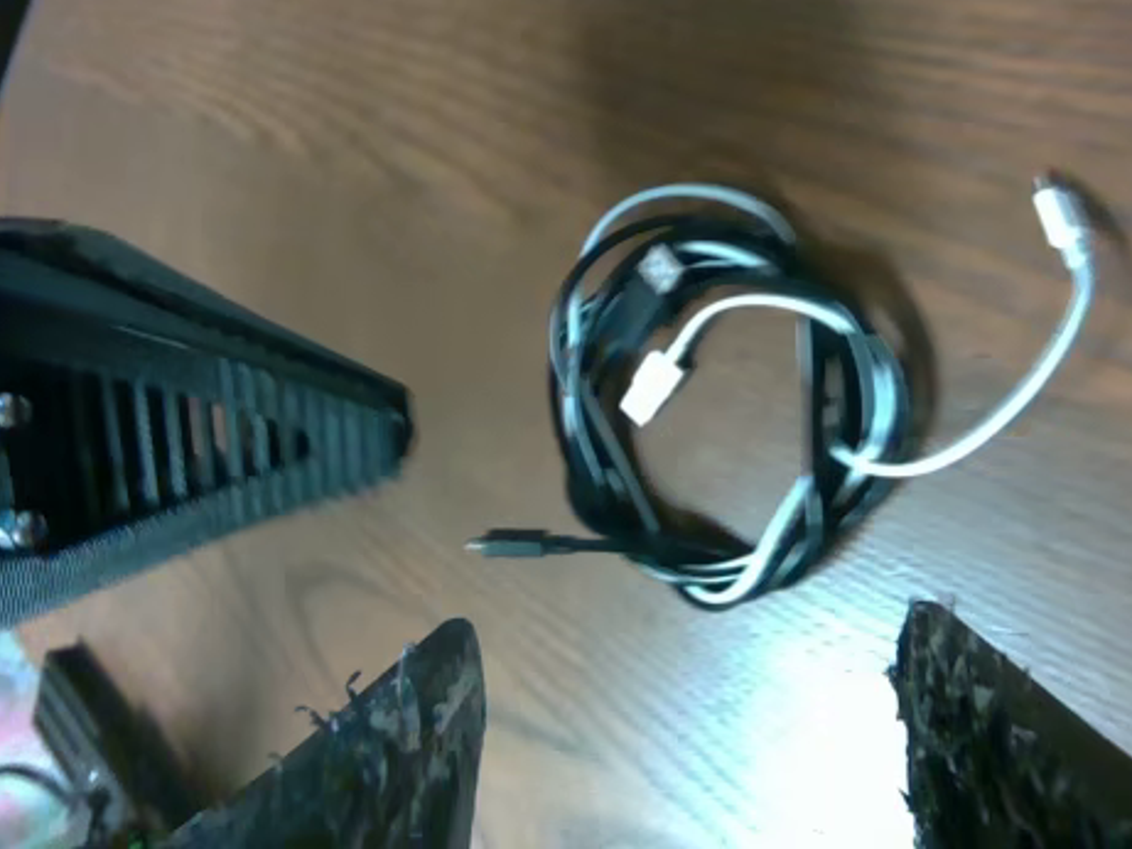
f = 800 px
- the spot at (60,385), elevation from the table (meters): 0.19
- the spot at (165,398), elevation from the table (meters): 0.17
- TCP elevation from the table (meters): 0.16
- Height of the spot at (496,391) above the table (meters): 0.00
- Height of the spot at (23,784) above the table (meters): 0.05
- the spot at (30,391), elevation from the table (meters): 0.19
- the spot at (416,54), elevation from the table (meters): 0.00
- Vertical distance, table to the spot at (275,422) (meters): 0.16
